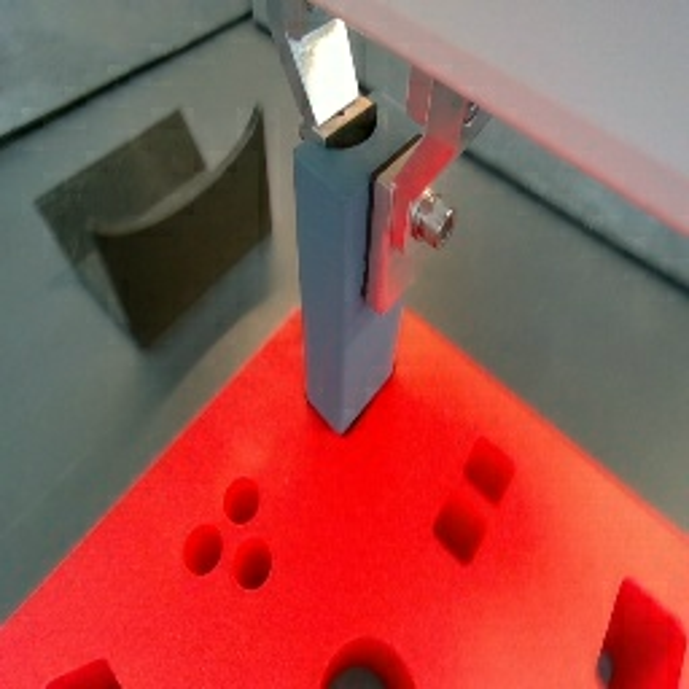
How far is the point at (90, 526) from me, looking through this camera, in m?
0.215 metres.
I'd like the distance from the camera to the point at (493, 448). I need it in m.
0.188 metres.
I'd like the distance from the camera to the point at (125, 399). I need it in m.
0.250 metres.
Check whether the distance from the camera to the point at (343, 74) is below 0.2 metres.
Yes.
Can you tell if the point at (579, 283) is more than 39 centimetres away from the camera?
No.
